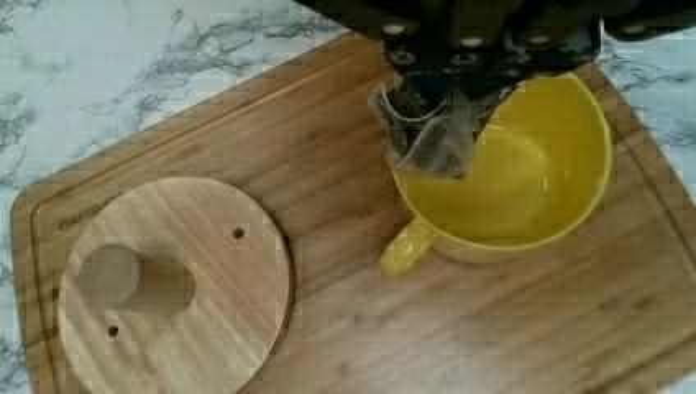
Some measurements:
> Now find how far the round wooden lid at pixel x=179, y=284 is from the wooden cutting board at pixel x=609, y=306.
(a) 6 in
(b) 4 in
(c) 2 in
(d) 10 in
d
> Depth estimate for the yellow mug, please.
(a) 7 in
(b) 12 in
b
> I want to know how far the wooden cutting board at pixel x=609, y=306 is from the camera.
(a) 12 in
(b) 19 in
a
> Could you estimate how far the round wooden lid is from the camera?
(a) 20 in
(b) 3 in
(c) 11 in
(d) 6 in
c
